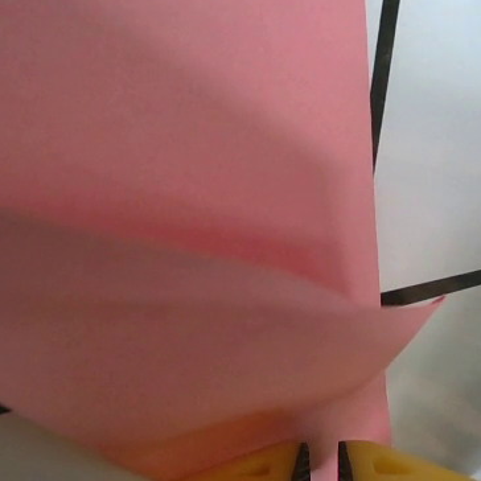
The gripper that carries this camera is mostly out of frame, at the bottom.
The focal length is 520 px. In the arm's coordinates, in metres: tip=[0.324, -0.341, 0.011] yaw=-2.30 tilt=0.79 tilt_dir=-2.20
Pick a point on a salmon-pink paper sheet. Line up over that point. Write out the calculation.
Salmon-pink paper sheet: at (135, 202)
Spot straight below the gripper: (310, 455)
Gap right in the picture ≈ -0.026 m
Gap up in the picture ≈ 0.053 m
Picture right, in the arm's axes = (cos(yaw), sin(yaw)) = (cos(-2.30), sin(-2.30)) = (-0.666, -0.746)
Picture up, in the arm's axes = (-sin(yaw), cos(yaw)) = (0.746, -0.666)
Move = gap right × picture right + gap up × picture up = -0.026 × (-0.666, -0.746) + 0.053 × (0.746, -0.666) = (0.057, -0.016) m
Goal = tip + move = (0.324, -0.341) + (0.057, -0.016) = (0.381, -0.357) m
Distance to move = √(0.057² + (-0.016)²) = 0.059 m
Lined up before the move (within 0.02 m)? 0.059 ≥ 0.02, so no
